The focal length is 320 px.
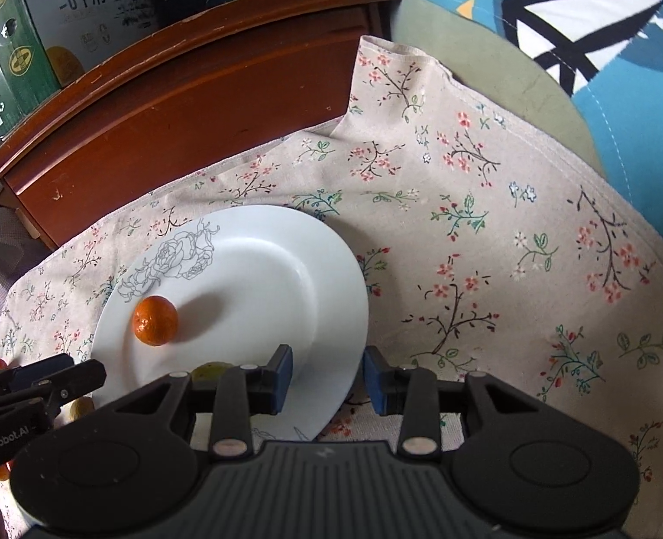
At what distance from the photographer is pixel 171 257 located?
239 millimetres

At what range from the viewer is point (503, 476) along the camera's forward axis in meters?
0.043

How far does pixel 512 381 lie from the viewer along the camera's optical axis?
14.3cm

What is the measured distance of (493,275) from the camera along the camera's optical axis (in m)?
0.187

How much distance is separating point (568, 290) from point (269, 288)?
18.3 centimetres

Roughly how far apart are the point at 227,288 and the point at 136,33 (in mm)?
413

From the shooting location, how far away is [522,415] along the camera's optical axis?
0.198 ft

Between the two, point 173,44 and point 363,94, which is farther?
point 363,94

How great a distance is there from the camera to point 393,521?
3.8 centimetres

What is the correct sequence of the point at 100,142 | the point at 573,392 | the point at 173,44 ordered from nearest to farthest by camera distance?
the point at 573,392 < the point at 173,44 < the point at 100,142

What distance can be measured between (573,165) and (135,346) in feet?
0.950

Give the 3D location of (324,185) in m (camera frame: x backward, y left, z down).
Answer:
(-0.270, 0.006, -0.072)

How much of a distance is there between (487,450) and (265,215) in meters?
0.223

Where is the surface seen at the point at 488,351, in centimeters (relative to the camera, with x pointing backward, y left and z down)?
(-15.9, -8.7, 4.5)

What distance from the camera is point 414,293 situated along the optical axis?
0.633 feet

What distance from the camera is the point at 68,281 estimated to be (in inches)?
10.55

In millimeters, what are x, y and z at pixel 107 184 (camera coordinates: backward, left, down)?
(-280, 242, -94)

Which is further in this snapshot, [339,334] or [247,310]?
[247,310]

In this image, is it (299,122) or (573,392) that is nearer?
(573,392)

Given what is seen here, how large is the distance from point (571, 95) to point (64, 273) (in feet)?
1.523

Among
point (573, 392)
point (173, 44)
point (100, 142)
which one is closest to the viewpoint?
point (573, 392)

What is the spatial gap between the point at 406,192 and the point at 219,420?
0.720 feet

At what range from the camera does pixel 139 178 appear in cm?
29.1
